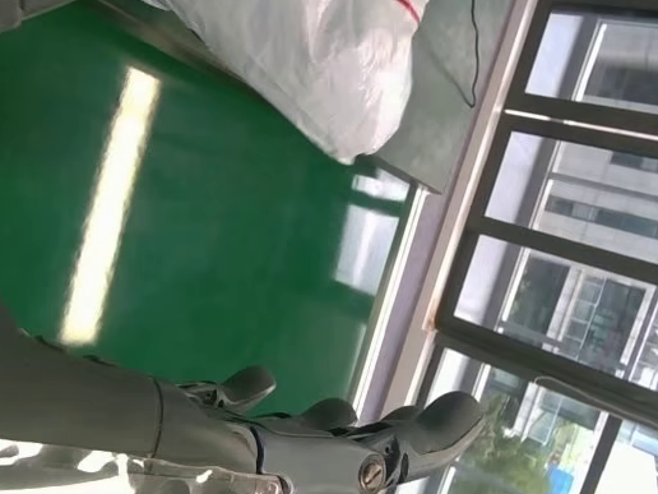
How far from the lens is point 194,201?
0.422 metres

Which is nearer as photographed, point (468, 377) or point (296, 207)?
point (296, 207)

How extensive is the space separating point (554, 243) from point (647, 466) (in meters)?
1.008

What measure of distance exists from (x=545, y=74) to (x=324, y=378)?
2.491 m

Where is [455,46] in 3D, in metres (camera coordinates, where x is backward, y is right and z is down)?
(-0.686, 0.157, -0.246)

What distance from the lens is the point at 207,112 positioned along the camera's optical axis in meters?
0.409

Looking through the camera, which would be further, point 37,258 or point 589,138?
point 589,138

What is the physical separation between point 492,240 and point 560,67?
89.3cm

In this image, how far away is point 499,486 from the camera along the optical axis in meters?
2.422

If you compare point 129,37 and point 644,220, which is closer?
point 129,37

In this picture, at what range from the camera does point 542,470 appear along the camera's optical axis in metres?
2.343

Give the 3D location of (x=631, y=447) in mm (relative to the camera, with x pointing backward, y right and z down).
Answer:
(-2187, 1245, 823)

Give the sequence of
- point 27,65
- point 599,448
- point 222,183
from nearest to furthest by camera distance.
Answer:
1. point 27,65
2. point 222,183
3. point 599,448

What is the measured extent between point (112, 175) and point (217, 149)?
92 millimetres

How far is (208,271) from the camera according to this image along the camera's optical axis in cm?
45.4

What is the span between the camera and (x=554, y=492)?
230.4 centimetres

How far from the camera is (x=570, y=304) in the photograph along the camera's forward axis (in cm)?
243.2

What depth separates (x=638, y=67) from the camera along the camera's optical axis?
2.482m

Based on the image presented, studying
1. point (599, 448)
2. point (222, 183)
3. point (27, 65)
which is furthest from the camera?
point (599, 448)

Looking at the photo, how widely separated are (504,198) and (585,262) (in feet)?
1.585

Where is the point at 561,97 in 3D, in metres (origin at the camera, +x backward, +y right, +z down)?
(-2.621, 1.106, -0.707)

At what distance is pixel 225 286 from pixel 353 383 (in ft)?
0.988

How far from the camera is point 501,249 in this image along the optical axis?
2.625 m
